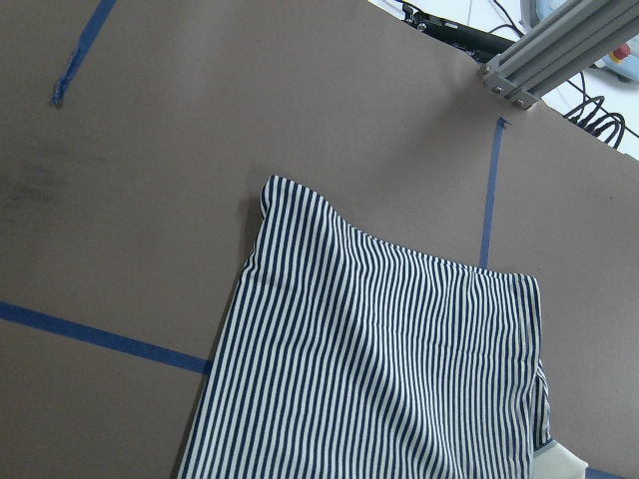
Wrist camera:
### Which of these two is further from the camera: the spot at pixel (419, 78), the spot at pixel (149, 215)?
The spot at pixel (419, 78)

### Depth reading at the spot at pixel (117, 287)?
Approx. 31.9 cm

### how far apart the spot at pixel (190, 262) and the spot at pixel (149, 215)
Approx. 4.6 cm

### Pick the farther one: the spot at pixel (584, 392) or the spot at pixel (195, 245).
The spot at pixel (584, 392)

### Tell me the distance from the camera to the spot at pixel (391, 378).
Approx. 37.4 cm

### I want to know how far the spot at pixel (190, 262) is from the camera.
Approx. 34.4 cm

